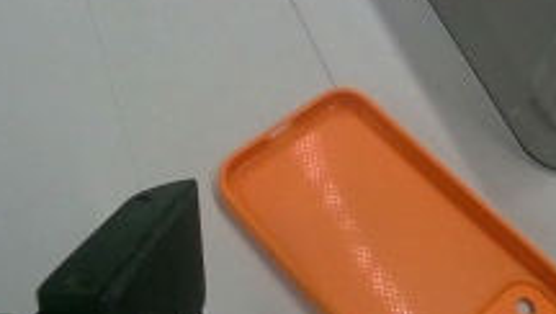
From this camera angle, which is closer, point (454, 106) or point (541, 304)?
point (541, 304)

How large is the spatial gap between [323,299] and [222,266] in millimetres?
41

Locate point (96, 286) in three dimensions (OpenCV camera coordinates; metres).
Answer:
(-0.021, 0.015, 0.067)

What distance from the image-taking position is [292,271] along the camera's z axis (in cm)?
20.5

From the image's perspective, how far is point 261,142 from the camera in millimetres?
231

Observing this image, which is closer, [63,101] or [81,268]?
[81,268]

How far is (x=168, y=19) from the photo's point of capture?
275 mm

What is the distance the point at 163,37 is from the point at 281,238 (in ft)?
0.38

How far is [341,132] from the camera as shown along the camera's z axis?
24.0 centimetres

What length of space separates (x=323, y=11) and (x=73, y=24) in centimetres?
11.6

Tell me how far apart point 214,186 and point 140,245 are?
0.15 m

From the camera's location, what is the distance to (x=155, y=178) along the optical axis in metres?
0.23

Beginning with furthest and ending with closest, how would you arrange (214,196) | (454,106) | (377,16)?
1. (377,16)
2. (454,106)
3. (214,196)

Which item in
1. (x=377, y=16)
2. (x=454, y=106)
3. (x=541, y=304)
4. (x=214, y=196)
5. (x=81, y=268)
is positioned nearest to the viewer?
(x=81, y=268)

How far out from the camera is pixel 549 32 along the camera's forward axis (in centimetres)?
19.8

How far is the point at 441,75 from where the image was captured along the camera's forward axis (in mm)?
257

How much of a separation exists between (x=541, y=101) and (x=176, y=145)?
0.494 ft

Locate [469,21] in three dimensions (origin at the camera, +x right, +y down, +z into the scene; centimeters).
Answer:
(8.7, -6.1, 24.8)

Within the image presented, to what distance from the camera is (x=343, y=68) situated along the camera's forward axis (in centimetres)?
26.0

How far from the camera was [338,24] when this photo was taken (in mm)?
274

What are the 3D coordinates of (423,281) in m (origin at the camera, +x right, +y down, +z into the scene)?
(0.056, 0.048, 0.206)

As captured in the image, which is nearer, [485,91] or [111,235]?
[111,235]

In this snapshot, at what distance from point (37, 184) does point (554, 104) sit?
20.5cm
